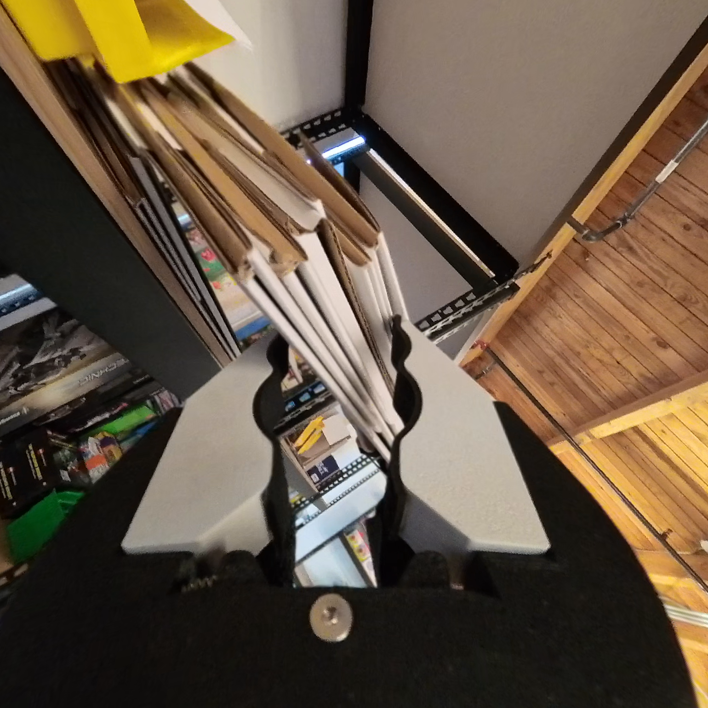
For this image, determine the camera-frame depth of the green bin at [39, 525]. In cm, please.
Depth: 67.0 centimetres.
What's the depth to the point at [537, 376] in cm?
It's roughly 358.0 centimetres from the lens.
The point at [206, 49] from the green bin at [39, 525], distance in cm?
I get 84.6 centimetres.
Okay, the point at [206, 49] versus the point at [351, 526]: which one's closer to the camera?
The point at [206, 49] sits closer.
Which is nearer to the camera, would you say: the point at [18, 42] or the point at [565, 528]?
That would be the point at [565, 528].
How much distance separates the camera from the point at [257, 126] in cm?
Maybe 13.9 centimetres.
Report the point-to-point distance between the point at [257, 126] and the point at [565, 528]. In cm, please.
Somewhere around 15.6 centimetres.
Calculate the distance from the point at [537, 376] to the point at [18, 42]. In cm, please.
approx 393.2 centimetres
